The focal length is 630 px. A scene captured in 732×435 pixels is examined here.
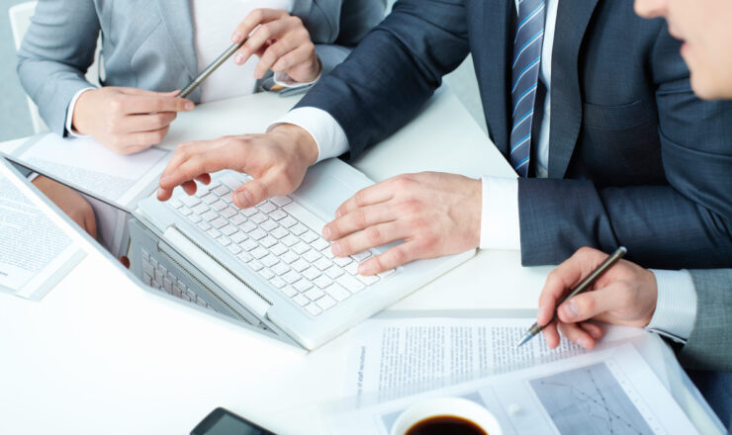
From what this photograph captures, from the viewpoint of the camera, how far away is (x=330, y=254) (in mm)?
814

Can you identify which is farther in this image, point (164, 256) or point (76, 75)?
point (76, 75)

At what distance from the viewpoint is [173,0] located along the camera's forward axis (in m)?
1.13

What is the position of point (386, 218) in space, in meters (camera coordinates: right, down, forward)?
(0.03, 0.00, 0.85)

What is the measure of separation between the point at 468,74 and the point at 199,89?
1.76m

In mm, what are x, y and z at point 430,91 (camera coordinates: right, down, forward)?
(120, -233, 1169)

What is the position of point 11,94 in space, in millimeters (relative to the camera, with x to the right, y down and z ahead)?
(-1388, -482, 2471)

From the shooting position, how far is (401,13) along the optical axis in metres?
1.20

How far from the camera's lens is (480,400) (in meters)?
0.62

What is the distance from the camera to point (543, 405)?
62 cm

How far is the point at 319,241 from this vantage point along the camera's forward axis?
836mm

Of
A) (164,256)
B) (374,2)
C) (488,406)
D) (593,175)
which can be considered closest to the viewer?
(488,406)

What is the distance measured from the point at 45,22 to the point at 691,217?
3.74 feet

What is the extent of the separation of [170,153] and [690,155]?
0.78 meters

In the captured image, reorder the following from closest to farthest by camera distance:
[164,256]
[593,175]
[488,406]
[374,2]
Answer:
[488,406]
[164,256]
[593,175]
[374,2]

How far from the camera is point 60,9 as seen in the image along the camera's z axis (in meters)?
1.15

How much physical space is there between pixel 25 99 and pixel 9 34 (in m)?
0.28

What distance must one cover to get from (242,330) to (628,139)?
64 centimetres

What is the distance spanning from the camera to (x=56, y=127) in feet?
3.55

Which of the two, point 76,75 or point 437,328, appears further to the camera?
point 76,75

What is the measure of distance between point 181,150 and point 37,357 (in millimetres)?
331

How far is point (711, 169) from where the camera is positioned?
0.80 meters

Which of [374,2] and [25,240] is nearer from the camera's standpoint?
[25,240]
